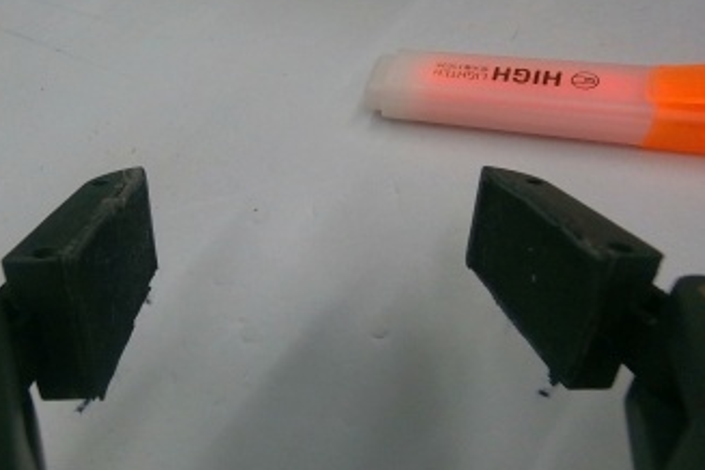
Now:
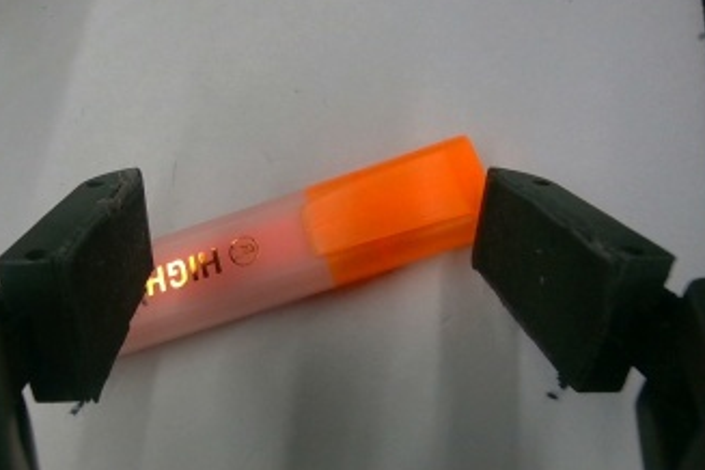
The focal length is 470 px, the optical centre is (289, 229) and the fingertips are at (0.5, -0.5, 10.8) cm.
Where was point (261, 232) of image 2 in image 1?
[602, 74]
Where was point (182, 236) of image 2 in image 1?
[534, 60]
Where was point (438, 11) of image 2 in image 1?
out of view
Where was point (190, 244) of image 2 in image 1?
[540, 64]
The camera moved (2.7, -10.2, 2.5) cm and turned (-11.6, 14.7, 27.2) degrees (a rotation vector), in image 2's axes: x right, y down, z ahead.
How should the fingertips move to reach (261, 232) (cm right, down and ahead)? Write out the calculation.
Match in image 1: (602, 74)
Lens distortion: small
Without the rotation = (602, 74) rotated by (11.6, -14.7, -27.2) degrees = (356, -118)
Disparity in y = -118 - 232 = -350 px
Pixels from centre = -118 - 229 = -347 px
Depth = (focal length × move down - pixels from centre × move ahead) / disparity = (470 × (-10.2) - (-347) × 2.5) / (-350) = (-4794 - (-867.5)) / (-350) = -3926.5 / (-350) = 11.2 cm
Right of the camera = (x - centre x) × depth / focal length = (261 - 289) × 11.2 / 470 = -0.7 cm
Down from the camera = (y - centre y) × depth / focal length = (232 - 229) × 11.2 / 470 = 0.1 cm
Offset = (right, down, depth) - fingertips = (-0.7, 0.1, 11.2) - (0.5, -0.5, 10.8) = (-1.2, 0.6, 0.4) cm
Would the fingertips close on that exact spot? yes
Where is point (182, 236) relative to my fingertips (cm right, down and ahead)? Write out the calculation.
Match in image 1: (534, 60)
Lens distortion: small
Without the rotation = (534, 60) rotated by (11.6, -14.7, -27.2) degrees = (292, -110)
Disparity in y = -110 - 236 = -346 px
Pixels from centre = -110 - 229 = -339 px
Depth = (focal length × move down - pixels from centre × move ahead) / disparity = (470 × (-10.2) - (-339) × 2.5) / (-346) = (-4794 - (-847.5)) / (-346) = -3946.5 / (-346) = 11.4 cm
Right of the camera = (x - centre x) × depth / focal length = (182 - 289) × 11.4 / 470 = -2.6 cm
Down from the camera = (y - centre y) × depth / focal length = (236 - 229) × 11.4 / 470 = 0.2 cm
Offset = (right, down, depth) - fingertips = (-2.6, 0.2, 11.4) - (0.5, -0.5, 10.8) = (-3.1, 0.7, 0.6) cm
Would the fingertips close on that exact spot? maybe
